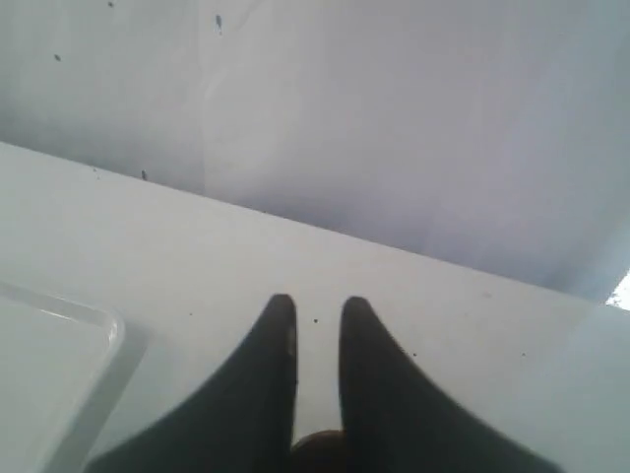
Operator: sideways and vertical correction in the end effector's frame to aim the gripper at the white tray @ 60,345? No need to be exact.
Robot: 0.19 metres left, 0.14 metres down
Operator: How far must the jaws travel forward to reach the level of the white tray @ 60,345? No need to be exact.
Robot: 0.21 metres
